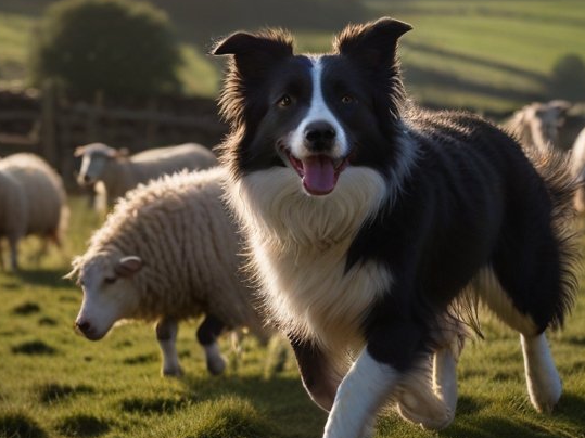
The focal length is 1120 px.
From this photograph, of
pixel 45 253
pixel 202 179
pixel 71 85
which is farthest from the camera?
pixel 71 85

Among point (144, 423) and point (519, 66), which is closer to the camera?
point (144, 423)

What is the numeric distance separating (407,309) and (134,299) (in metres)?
4.12

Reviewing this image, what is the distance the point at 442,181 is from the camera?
562 cm

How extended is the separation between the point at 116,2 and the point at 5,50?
44.8ft

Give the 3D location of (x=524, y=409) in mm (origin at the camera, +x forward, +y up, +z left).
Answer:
(6602, -1135, -1381)

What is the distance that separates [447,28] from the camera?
7124 centimetres

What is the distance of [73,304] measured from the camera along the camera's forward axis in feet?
42.2

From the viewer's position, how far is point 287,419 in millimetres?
7251

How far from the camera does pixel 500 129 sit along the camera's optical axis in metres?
6.85

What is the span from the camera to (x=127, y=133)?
90.0 ft

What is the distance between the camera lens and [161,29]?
32331 millimetres

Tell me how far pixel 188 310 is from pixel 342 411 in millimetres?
4407

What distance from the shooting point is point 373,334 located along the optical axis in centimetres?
523

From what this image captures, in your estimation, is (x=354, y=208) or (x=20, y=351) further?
(x=20, y=351)

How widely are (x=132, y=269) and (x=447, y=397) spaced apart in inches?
126

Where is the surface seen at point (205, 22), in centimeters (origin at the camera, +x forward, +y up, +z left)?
(6177, 1087, 478)

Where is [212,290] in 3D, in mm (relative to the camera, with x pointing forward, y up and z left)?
(9122, -571, 643)

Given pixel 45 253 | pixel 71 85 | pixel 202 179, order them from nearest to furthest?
pixel 202 179 < pixel 45 253 < pixel 71 85

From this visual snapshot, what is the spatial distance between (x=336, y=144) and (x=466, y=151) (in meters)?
1.43

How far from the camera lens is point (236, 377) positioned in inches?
346

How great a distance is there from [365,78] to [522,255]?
5.34 feet

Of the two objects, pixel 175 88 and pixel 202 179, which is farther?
pixel 175 88
